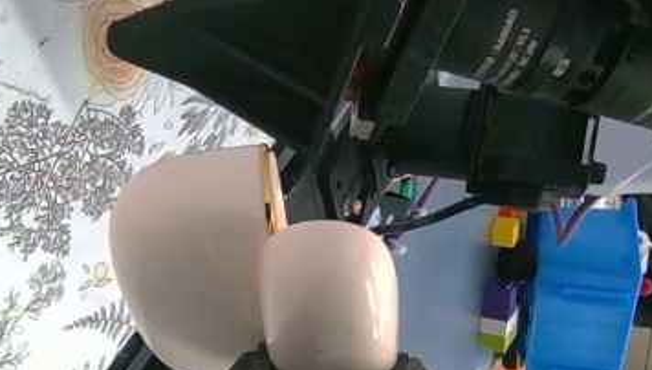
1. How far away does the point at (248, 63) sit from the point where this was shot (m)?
0.265 m
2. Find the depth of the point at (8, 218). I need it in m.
0.273 m
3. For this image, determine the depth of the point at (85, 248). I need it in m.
0.310 m
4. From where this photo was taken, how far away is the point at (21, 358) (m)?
0.284 m
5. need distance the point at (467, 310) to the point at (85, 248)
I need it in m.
0.622 m
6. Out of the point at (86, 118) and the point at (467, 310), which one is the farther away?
the point at (467, 310)
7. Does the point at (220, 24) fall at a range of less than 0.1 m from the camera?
no
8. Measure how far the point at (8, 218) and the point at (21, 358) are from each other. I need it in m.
0.052 m
